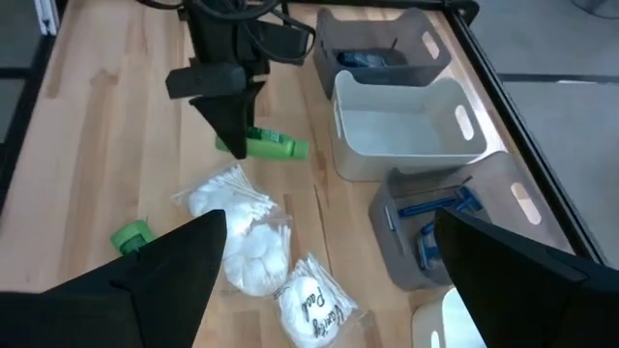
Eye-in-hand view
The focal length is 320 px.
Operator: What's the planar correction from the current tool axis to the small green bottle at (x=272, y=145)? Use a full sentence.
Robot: In gripper coordinates, pointing the fingers straight at the small green bottle at (x=272, y=145) calls for a shift of 1.9 inches to the left and 1.4 inches down.
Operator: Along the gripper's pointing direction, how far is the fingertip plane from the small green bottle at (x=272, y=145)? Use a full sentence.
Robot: Only counting the approach direction, the small green bottle at (x=272, y=145) is forward of the fingertip plane by 8.9 inches.
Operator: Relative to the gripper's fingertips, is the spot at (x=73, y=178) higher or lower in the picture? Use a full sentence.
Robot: The spot at (x=73, y=178) is higher in the picture.
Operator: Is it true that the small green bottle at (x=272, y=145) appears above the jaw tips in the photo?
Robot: Yes.
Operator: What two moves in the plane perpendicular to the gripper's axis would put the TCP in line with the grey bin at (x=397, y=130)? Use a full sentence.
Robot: In gripper coordinates, pointing the fingers straight at the grey bin at (x=397, y=130) calls for a shift of 5.1 inches to the right and 2.2 inches down.
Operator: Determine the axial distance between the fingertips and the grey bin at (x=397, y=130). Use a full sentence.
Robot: The grey bin at (x=397, y=130) lies ahead of the gripper tips, along the gripper axis, by 15.6 inches.
